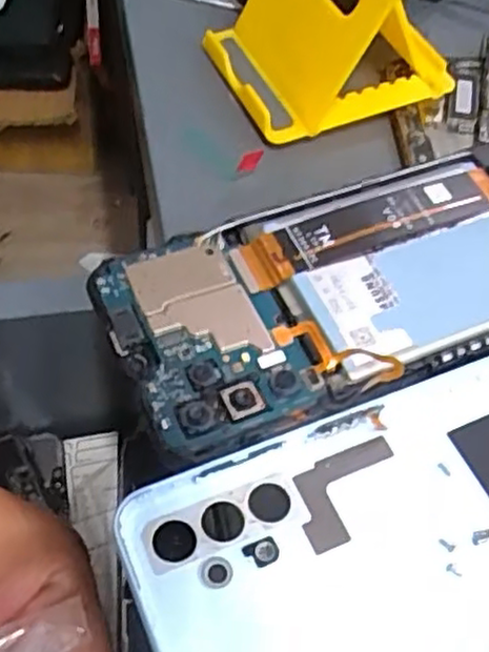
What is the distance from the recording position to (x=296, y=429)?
0.195 m

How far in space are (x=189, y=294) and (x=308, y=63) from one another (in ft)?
0.389

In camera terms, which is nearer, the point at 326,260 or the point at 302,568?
the point at 302,568

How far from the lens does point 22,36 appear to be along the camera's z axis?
1098 mm

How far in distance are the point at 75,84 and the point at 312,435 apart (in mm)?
988

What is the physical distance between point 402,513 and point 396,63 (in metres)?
0.199

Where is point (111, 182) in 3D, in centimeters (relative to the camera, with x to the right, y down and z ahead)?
(-21.6, -23.1, 122.7)

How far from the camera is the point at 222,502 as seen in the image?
0.619 feet

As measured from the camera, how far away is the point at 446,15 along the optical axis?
351mm

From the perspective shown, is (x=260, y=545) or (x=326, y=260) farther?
(x=326, y=260)

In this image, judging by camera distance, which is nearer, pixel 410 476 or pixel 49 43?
pixel 410 476

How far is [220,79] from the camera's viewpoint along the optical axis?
301mm

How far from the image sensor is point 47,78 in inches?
42.91

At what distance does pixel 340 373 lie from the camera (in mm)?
206

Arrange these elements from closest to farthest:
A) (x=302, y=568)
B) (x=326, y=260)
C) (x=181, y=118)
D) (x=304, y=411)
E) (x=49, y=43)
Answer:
(x=302, y=568)
(x=304, y=411)
(x=326, y=260)
(x=181, y=118)
(x=49, y=43)

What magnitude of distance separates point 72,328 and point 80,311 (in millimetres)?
16

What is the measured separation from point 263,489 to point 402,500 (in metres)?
0.037

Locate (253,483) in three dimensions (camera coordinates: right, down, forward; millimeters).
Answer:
(3, 42, 191)

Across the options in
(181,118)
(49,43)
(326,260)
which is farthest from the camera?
(49,43)

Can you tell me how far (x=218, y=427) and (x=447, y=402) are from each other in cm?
6.6

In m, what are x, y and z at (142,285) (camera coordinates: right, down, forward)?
(-0.030, -0.011, 0.218)

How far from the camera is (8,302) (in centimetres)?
29.4

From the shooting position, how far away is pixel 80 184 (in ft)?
4.069
